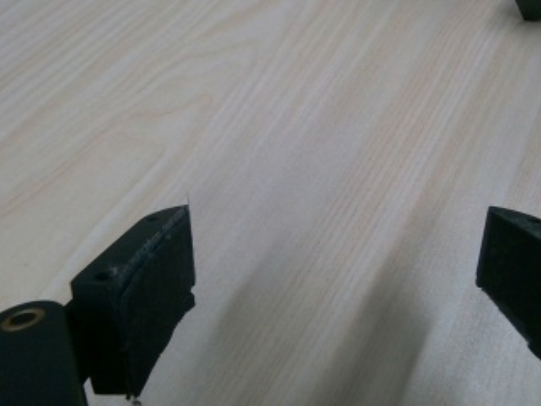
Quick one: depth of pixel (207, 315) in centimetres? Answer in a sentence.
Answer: Relative to the camera, pixel (207, 315) sits at a depth of 12.4 cm.
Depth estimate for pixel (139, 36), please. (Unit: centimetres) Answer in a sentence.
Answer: From where the picture was taken, pixel (139, 36) is about 18.2 cm away.
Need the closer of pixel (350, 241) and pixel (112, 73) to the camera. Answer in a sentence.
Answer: The nearer to the camera, of pixel (350, 241) and pixel (112, 73), is pixel (350, 241).
